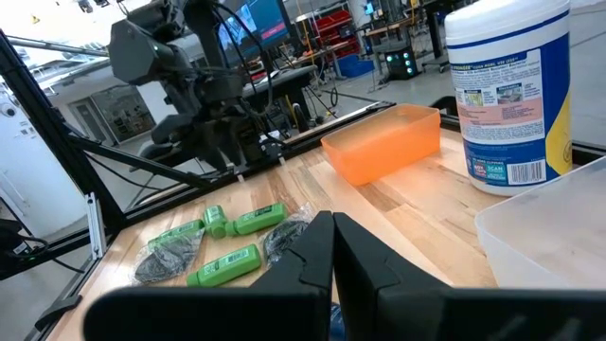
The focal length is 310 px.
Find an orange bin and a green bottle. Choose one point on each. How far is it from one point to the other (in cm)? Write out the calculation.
Orange bin: at (392, 138), depth ≈ 47.2 cm
Green bottle: at (239, 261), depth ≈ 39.1 cm
Gap in the image plane ≈ 27.4 cm
Depth gap = 47.2 − 39.1 = 8.1 cm
Straight-line distance = √(gap in the image plane² + depth gap²) = √(27.4² + 8.1²) = 28.6 cm
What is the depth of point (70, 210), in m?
3.649
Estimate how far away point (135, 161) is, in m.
0.693
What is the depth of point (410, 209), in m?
0.404
